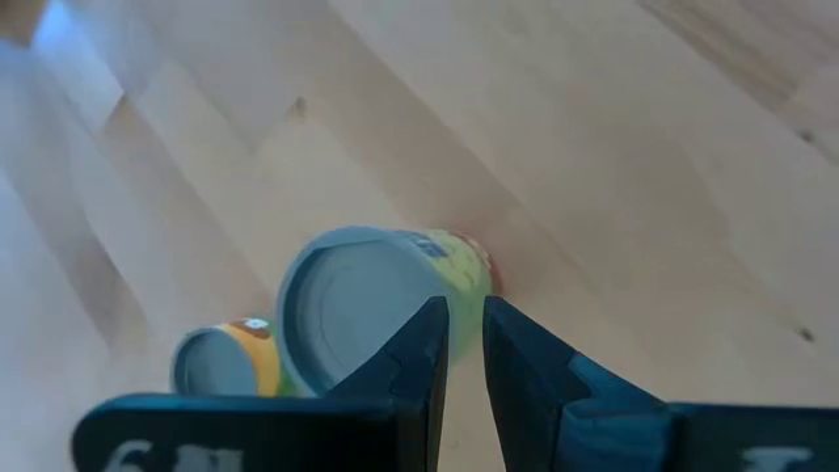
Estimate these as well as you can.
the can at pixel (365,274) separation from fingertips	4.5 cm
